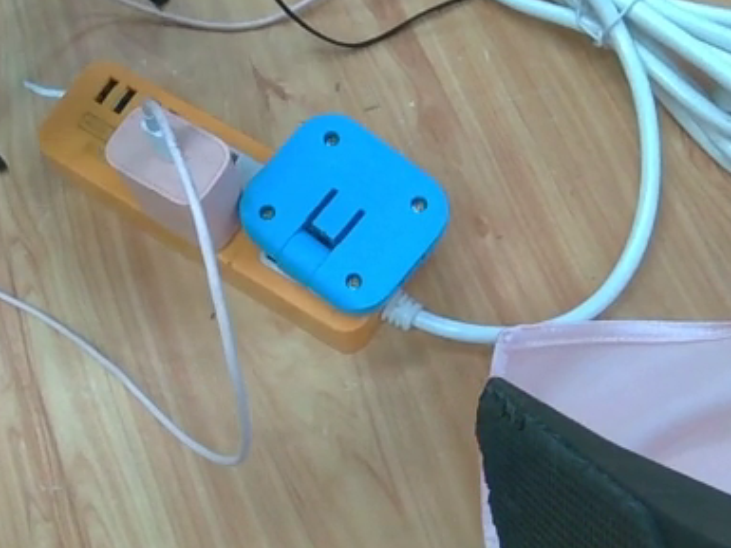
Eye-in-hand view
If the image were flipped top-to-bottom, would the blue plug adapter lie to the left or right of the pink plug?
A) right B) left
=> A
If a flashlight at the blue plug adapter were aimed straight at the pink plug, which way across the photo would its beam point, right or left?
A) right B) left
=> B
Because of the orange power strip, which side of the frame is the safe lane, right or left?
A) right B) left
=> A
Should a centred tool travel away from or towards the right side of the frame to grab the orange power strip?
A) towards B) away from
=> B
